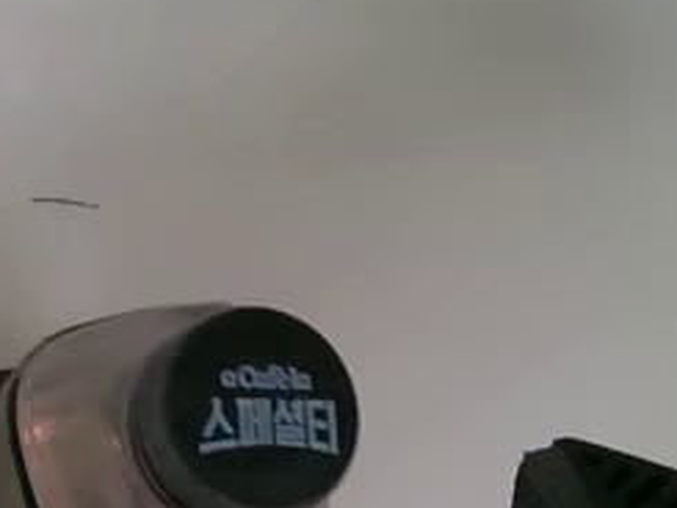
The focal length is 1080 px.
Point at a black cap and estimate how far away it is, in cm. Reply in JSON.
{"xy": [247, 412], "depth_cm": 19.1}
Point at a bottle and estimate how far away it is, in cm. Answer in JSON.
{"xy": [153, 462], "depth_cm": 19.1}
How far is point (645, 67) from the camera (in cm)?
48.1
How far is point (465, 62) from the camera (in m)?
0.445
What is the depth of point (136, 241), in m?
0.374
